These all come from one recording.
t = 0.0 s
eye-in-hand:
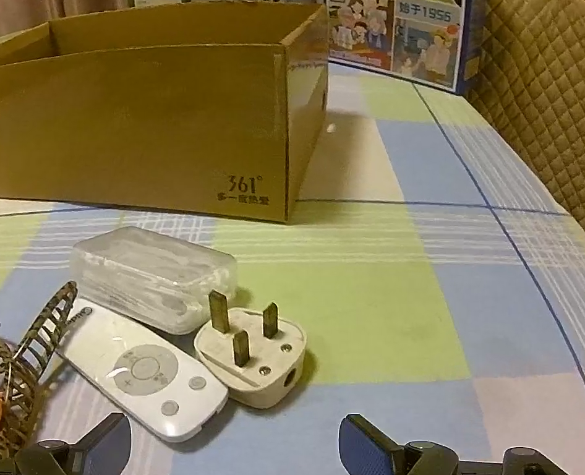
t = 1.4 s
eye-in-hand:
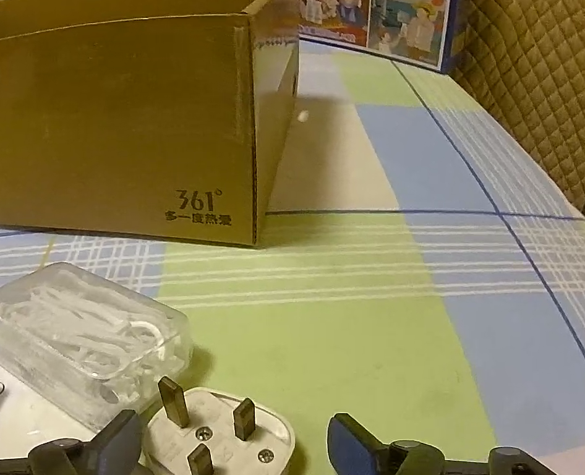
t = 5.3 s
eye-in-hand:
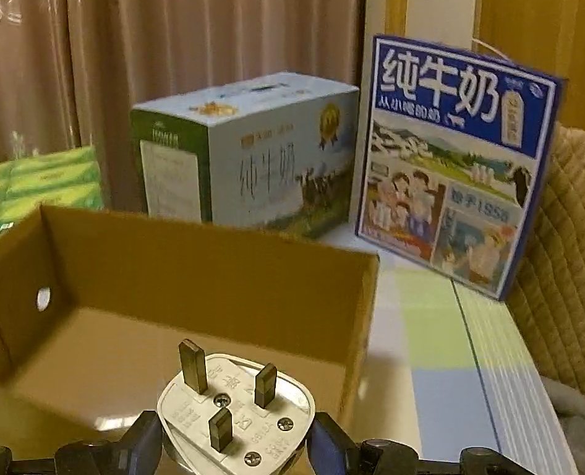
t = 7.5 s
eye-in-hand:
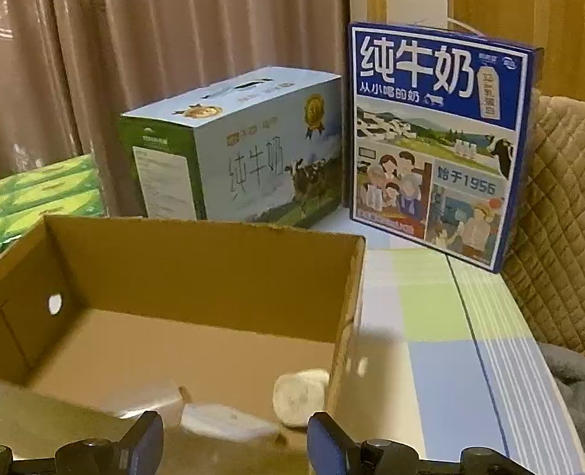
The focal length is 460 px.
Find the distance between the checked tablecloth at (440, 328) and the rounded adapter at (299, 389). 19.4 centimetres.
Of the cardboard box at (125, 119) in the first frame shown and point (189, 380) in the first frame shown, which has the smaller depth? Point (189, 380) in the first frame shown.
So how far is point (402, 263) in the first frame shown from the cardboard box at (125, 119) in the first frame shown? 21.0 centimetres.
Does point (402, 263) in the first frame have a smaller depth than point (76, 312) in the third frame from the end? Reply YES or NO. NO.
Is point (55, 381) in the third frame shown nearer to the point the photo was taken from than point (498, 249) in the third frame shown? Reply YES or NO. YES.
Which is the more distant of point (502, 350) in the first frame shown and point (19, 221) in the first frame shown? Point (19, 221) in the first frame shown.
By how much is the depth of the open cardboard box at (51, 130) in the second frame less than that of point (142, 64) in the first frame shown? 5.5 centimetres.
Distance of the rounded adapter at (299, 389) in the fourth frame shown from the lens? 35.8 centimetres.
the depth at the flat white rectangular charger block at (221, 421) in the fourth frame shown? 32.6 centimetres.
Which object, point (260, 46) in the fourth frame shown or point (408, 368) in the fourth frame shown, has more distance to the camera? Point (260, 46) in the fourth frame shown.
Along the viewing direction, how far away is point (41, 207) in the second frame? 25.4 centimetres.
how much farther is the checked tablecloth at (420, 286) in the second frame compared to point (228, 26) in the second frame 6.2 centimetres.
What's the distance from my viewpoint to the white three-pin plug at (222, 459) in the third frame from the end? 13.9 centimetres.
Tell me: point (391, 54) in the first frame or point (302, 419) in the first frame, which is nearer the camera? Point (302, 419) in the first frame.
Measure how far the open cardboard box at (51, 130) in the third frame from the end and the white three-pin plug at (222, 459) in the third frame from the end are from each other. 18.6 centimetres.
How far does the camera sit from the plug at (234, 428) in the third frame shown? 12.4 centimetres.
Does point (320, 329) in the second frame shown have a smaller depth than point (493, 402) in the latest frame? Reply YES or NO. YES.
